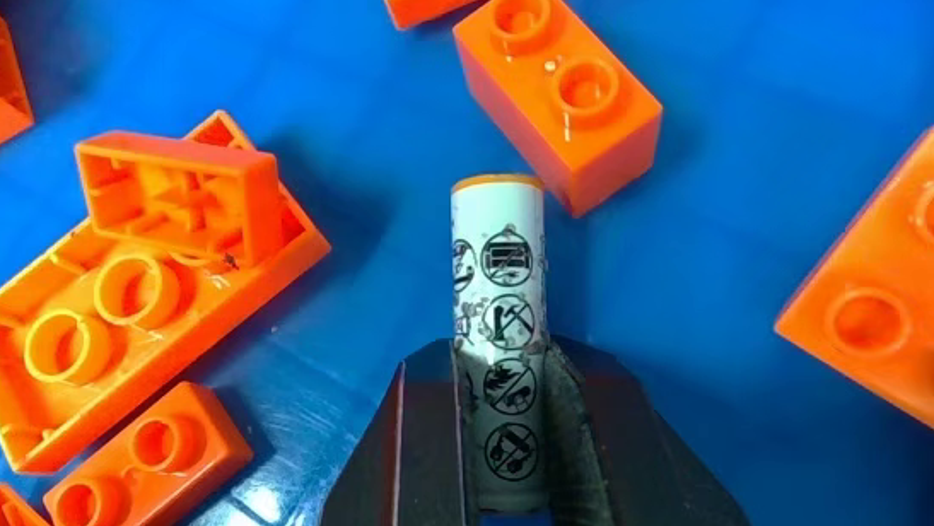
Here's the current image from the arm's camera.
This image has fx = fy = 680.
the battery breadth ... 0.5 inches
